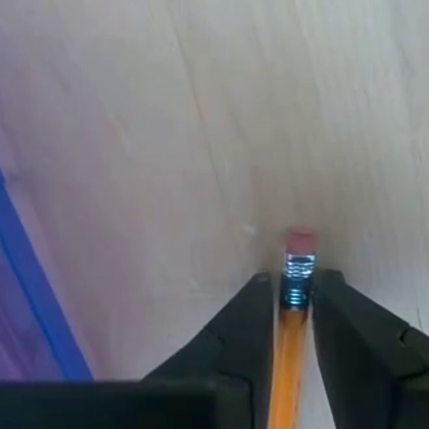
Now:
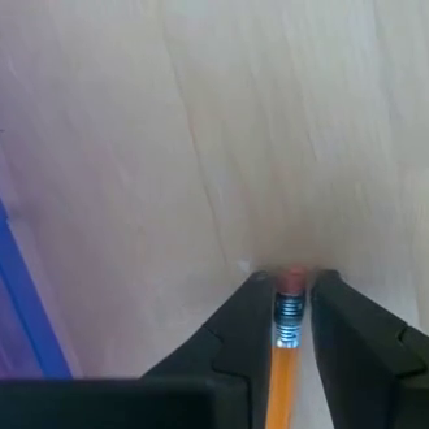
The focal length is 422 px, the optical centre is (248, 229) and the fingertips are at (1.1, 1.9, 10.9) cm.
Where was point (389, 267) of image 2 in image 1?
[400, 229]
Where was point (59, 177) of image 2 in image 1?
[56, 139]
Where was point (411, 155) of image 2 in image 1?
[424, 109]
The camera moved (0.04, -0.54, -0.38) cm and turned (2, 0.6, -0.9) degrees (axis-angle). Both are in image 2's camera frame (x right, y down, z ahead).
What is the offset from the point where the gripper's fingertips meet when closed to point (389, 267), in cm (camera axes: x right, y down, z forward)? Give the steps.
Same point in image 1: (400, 229)
Lens distortion: small
Corrected for the turn = (400, 229) rotated by (-2, -0.6, 0.9) degrees = (395, 246)
Parallax in y = 246 − 267 = -21 px
Pixels from centre = 246 − 229 = 17 px
Depth = (focal length × move down − pixels from centre × move ahead) ÷ parallax = (422 × (-0.54) − 17 × (-0.38)) ÷ (-21) = (-227.88 − (-6.46)) ÷ (-21) = -221.42 ÷ (-21) = 10.5 cm
Right of the camera = (x − centre x) × depth ÷ focal length = (389 − 248) × 10.5 ÷ 422 = 3.5 cm
Down from the camera = (y − centre y) × depth ÷ focal length = (267 − 229) × 10.5 ÷ 422 = 0.9 cm
From the fingertips = (right, down, depth) − fingertips = (3.5, 0.9, 10.5) − (1.1, 1.9, 10.9) = (2.4, -1.0, -0.4) cm
Would the fingertips close on that exact spot? maybe
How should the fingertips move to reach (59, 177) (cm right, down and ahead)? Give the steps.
Same point in image 1: (56, 139)
Lens distortion: small
Corrected for the turn = (56, 139) rotated by (-2, -0.6, 0.9) degrees = (53, 151)
Parallax in y = 151 − 177 = -26 px
Pixels from centre = 151 − 229 = -78 px
Depth = (focal length × move down − pixels from centre × move ahead) ÷ parallax = (422 × (-0.54) − (-78) × (-0.38)) ÷ (-26) = (-227.88 − 29.64) ÷ (-26) = -257.52 ÷ (-26) = 9.9 cm
Right of the camera = (x − centre x) × depth ÷ focal length = (59 − 248) × 9.9 ÷ 422 = -4.4 cm
Down from the camera = (y − centre y) × depth ÷ focal length = (177 − 229) × 9.9 ÷ 422 = -1.2 cm
From the fingertips = (right, down, depth) − fingertips = (-4.4, -1.2, 9.9) − (1.1, 1.9, 10.9) = (-5.5, -3.1, -1.0) cm
Would the fingertips close on that exact spot? no
